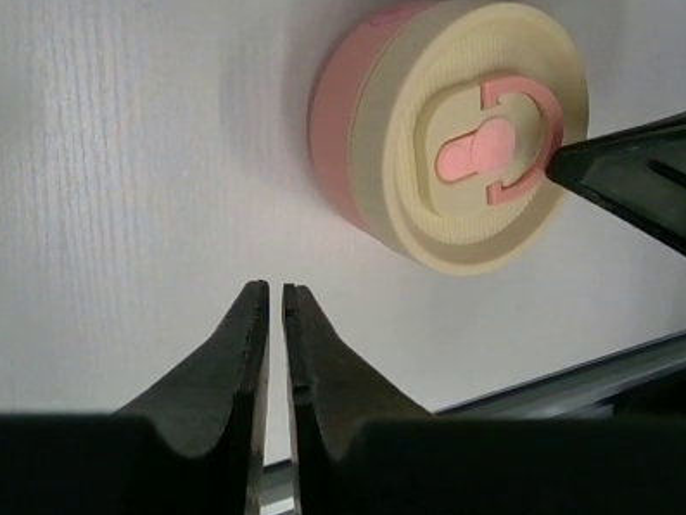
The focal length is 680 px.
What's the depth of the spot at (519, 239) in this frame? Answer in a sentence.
The picture puts the spot at (519, 239) at a depth of 307 mm.
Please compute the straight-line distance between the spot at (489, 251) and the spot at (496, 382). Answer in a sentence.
As the crow flies, the spot at (489, 251) to the spot at (496, 382) is 170 mm.
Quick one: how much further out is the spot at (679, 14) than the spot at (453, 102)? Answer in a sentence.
Along the optical axis, the spot at (679, 14) lies beyond the spot at (453, 102) by 160 mm.
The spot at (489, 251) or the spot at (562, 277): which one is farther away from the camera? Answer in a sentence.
Of the spot at (489, 251) and the spot at (562, 277), the more remote from the camera is the spot at (562, 277).
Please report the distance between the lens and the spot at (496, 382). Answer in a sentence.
The spot at (496, 382) has a depth from the camera of 446 mm.
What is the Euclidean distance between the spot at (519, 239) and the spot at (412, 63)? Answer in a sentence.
distance from the spot at (519, 239) to the spot at (412, 63) is roughly 100 mm
